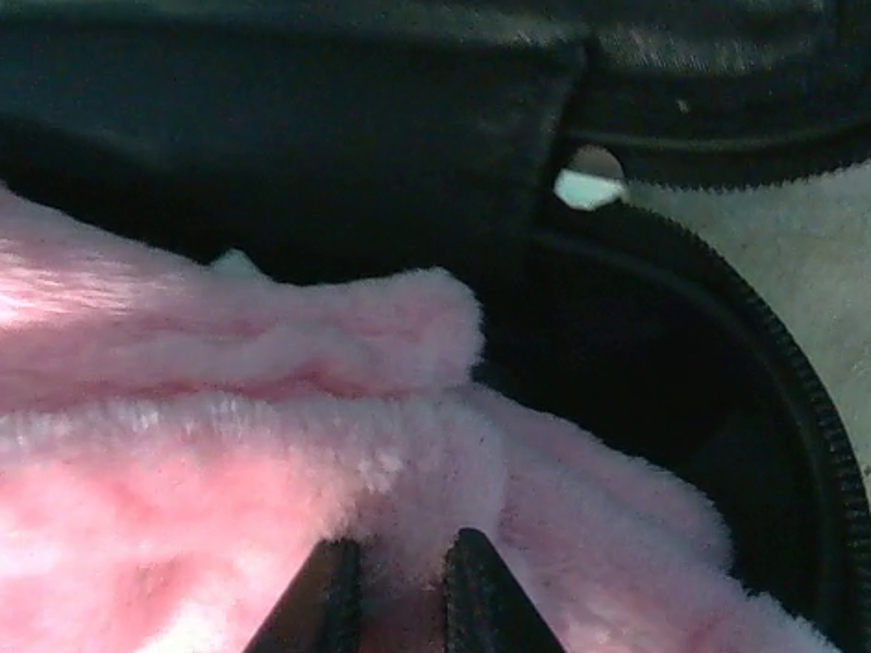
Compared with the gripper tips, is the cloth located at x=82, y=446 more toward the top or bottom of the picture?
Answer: The cloth located at x=82, y=446 is closer to the top edge than the gripper tips.
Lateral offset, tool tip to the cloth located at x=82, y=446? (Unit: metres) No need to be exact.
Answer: It's 0.04 metres to the left.
